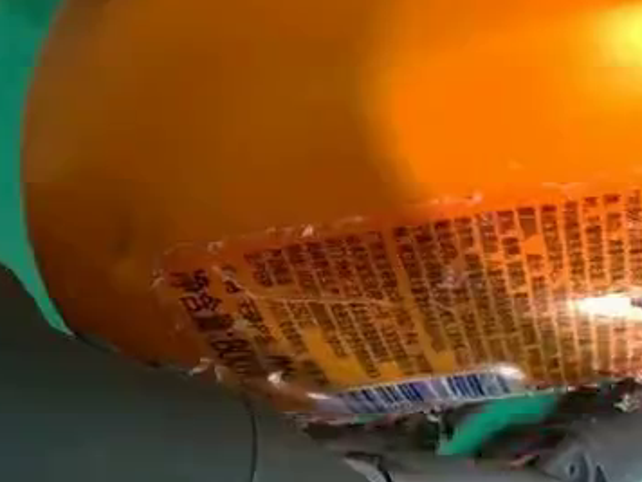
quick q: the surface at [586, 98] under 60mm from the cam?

Nope.

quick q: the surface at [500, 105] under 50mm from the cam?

Nope.

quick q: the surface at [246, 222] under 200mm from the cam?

Yep.

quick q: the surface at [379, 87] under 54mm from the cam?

Nope.

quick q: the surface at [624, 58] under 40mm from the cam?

Nope.

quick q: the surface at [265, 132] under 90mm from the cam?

Nope.

